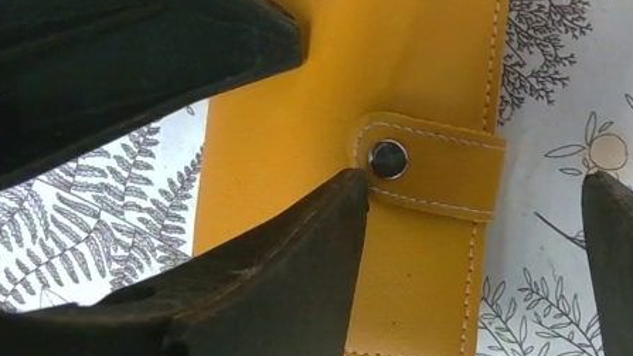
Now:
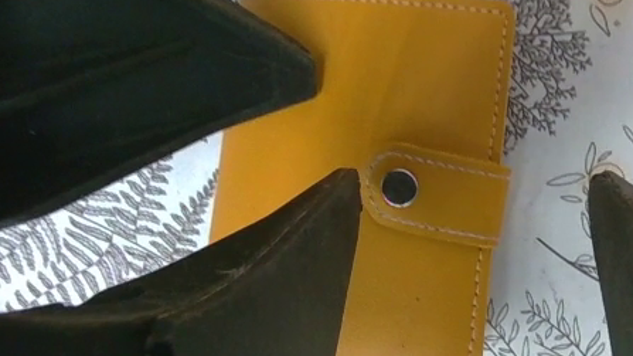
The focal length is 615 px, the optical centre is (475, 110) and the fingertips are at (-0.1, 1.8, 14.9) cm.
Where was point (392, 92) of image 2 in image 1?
[382, 60]
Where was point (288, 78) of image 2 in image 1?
[270, 45]
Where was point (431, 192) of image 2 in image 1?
[422, 164]
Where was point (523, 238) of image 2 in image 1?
[520, 213]
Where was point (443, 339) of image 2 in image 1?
[436, 317]
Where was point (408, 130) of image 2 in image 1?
[398, 99]
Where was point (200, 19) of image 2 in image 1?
out of view
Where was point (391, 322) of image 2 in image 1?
[381, 300]
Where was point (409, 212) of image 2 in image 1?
[399, 184]
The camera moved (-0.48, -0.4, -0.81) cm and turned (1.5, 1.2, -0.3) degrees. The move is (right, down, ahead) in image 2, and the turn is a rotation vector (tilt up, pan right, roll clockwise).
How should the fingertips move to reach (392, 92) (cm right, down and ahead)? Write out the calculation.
Match in image 1: (382, 60)
Lens distortion: small
Corrected for the turn = (382, 60) rotated by (-1.5, -1.2, 0.3) degrees = (369, 76)
Shift in x = 369 − 392 = -23 px
Pixels from centre = 369 − 475 = -106 px
Depth = (focal length × move right − pixels from centre × move ahead) / shift = (615 × (-0.48) − (-106) × (-0.81)) / (-23) = (-295.2 − 85.86) / (-23) = -381.06 / (-23) = 16.6 cm
Right of the camera = (x − centre x) × depth / focal length = (392 − 475) × 16.6 / 615 = -2.2 cm
Down from the camera = (y − centre y) × depth / focal length = (92 − 110) × 16.6 / 615 = -0.5 cm
Offset = (right, down, depth) − fingertips = (-2.2, -0.5, 16.6) − (-0.1, 1.8, 14.9) = (-2.1, -2.3, 1.7) cm
Would closing now pinch that exact spot? no
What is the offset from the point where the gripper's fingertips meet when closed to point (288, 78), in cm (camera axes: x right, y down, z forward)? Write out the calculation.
Match in image 1: (270, 45)
Lens distortion: small
Corrected for the turn = (270, 45) rotated by (-1.5, -1.2, 0.3) degrees = (256, 60)
Shift in x = 256 − 288 = -32 px
Pixels from centre = 256 − 475 = -219 px
Depth = (focal length × move right − pixels from centre × move ahead) / shift = (615 × (-0.48) − (-219) × (-0.81)) / (-32) = (-295.2 − 177.39) / (-32) = -472.59 / (-32) = 14.8 cm
Right of the camera = (x − centre x) × depth / focal length = (288 − 475) × 14.8 / 615 = -4.5 cm
Down from the camera = (y − centre y) × depth / focal length = (78 − 110) × 14.8 / 615 = -0.8 cm
Offset = (right, down, depth) − fingertips = (-4.5, -0.8, 14.8) − (-0.1, 1.8, 14.9) = (-4.4, -2.6, -0.1) cm
Would closing now pinch that exact spot? no
